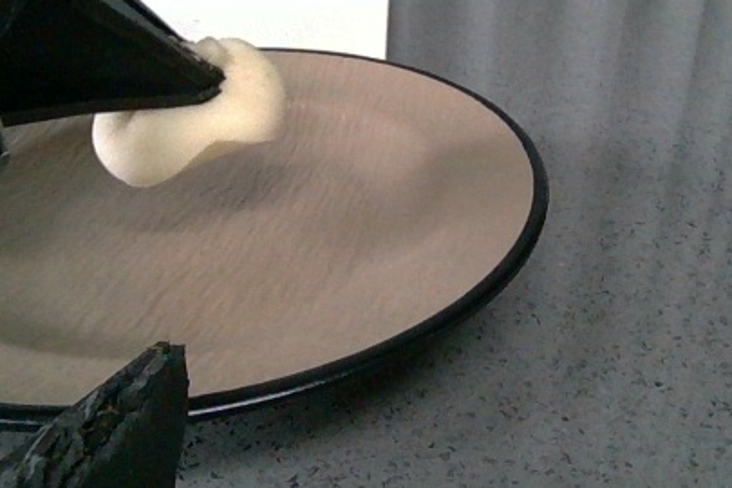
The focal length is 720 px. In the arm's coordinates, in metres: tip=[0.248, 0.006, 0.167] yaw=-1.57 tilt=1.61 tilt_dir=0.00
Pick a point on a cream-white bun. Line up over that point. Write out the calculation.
Cream-white bun: at (143, 149)
Where the gripper would land: below the image
Gap right in the image ≈ -0.094 m
Gap up in the image ≈ 0.134 m
Image right, in the arm's axes = (cos(yaw), sin(yaw)) = (cos(-1.57), sin(-1.57)) = (0.001, -1.000)
Image up, in the arm's axes = (-sin(yaw), cos(yaw)) = (1.000, 0.001)
Move = gap right × image right + gap up × image up = -0.094 × (0.001, -1.000) + 0.134 × (1.000, 0.001) = (0.134, 0.094) m
Target = tip + move = (0.248, 0.006) + (0.134, 0.094) = (0.382, 0.100) m
Length of the move = √(0.134² + 0.094²) = 0.164 m
Lined up before the move (within 0.02 m)? 0.164 ≥ 0.02, so no
